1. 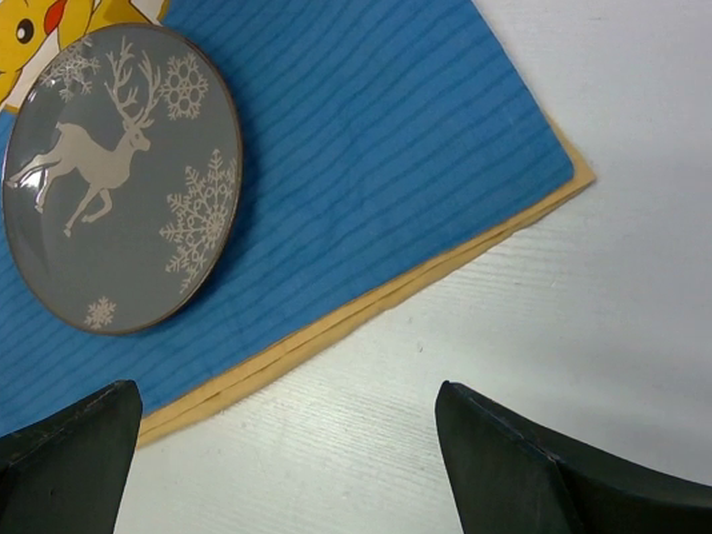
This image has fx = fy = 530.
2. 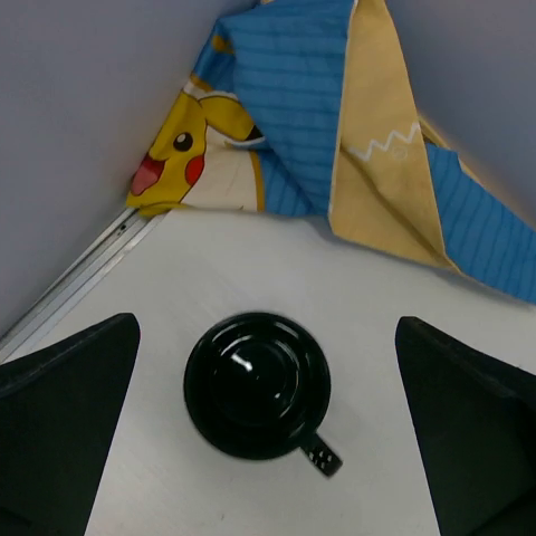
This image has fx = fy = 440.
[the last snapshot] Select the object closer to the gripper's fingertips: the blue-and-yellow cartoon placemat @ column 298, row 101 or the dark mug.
dark mug

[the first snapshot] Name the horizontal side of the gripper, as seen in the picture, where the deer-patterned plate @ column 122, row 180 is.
left

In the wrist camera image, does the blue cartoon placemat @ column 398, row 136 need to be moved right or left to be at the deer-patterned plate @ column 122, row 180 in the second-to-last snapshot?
left

